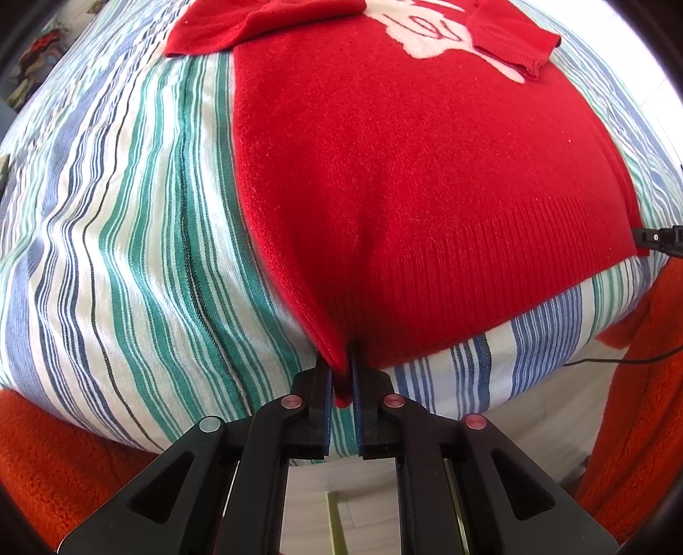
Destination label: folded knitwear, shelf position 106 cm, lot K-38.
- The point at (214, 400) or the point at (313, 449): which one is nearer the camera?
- the point at (313, 449)
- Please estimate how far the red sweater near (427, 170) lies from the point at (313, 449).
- approx. 0.140m
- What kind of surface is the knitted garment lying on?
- It is lying on a padded surface covered in striped fabric.
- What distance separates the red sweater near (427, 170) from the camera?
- approx. 0.131m
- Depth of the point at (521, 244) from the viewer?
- approx. 0.123m
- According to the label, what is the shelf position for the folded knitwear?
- 106 cm
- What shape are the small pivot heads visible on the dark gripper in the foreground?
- Round
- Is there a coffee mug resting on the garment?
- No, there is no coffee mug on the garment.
